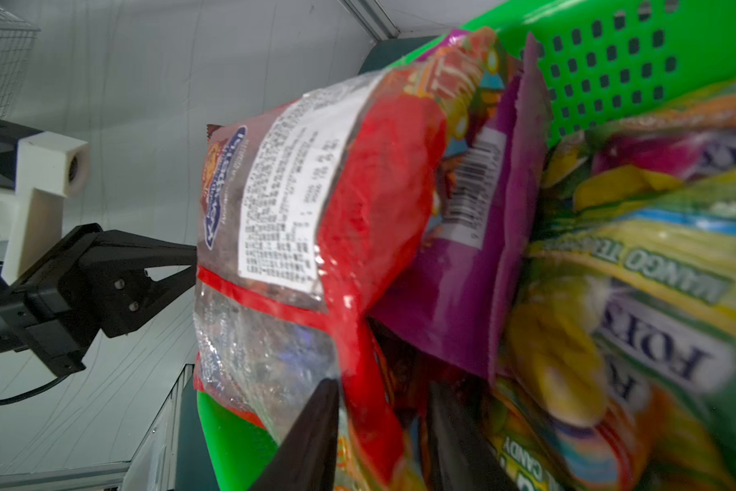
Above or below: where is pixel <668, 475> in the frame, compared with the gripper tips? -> Pixel <668, 475> appears below the gripper tips in the frame.
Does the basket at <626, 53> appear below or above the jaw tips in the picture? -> In the picture, the basket at <626, 53> is above the jaw tips.
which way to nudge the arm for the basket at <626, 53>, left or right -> The answer is right.
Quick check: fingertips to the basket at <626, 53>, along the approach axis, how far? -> Something like 0.074m.
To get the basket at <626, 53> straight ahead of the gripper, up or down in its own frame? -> The gripper should go up.
